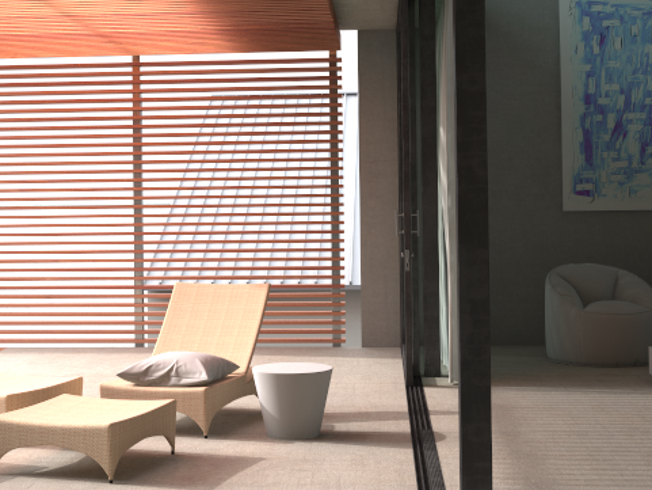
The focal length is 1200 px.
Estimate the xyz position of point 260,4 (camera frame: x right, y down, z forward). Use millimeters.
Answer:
(-466, -1718, 8487)

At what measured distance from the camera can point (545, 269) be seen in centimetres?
1118

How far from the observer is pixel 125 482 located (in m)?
5.91

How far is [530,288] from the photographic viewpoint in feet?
36.7

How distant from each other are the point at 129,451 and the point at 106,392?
0.61 meters

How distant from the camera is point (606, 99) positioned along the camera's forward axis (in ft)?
36.3

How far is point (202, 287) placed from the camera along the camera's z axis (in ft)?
26.6

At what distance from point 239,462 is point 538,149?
5730 millimetres

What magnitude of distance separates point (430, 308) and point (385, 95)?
8.98 feet

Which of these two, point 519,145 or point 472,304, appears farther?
point 519,145

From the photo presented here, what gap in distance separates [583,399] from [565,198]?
3323mm

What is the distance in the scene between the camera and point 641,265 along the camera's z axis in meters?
11.1

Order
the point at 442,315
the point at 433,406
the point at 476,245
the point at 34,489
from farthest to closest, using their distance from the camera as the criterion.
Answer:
1. the point at 442,315
2. the point at 433,406
3. the point at 34,489
4. the point at 476,245

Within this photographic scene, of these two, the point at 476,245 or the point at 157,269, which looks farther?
the point at 157,269

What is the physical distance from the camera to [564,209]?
11.1 metres

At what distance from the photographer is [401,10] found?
28.4 ft

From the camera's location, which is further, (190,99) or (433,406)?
(190,99)

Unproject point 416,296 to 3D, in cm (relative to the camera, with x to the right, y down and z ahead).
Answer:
(69, 39, 924)

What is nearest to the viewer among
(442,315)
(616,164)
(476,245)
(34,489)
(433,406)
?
(476,245)

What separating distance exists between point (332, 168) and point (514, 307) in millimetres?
2114

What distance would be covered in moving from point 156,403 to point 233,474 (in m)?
0.68

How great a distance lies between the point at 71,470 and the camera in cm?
618

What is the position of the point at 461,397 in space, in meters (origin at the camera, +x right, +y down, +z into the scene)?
(0.54, 0.60, 4.85)
